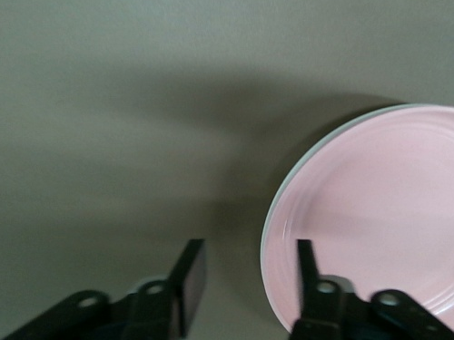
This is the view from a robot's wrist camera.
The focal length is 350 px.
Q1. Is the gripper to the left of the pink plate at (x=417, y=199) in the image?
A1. Yep

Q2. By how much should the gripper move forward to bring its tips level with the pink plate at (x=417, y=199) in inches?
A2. Approximately 3.3in

